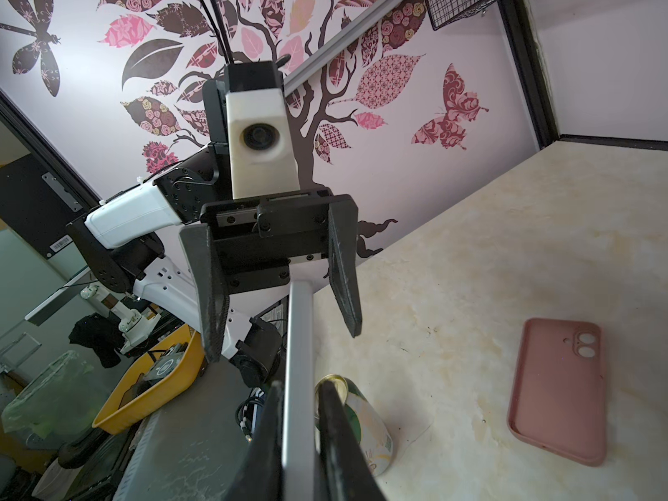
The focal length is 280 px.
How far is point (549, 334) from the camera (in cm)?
36.0
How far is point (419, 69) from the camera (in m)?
0.657
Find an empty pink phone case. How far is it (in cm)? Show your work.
Location: (559, 390)
Opposite edges: (555, 453), (568, 320)
Span in pixels = sqrt((568 - 555)^2 + (453 - 320)^2) = 134 px
Actual span ≈ 15.4 cm
Distance = focal length * actual span / span in pixels = 280 * 15.4 / 134 = 32.2 cm
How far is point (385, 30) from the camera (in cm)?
62.5
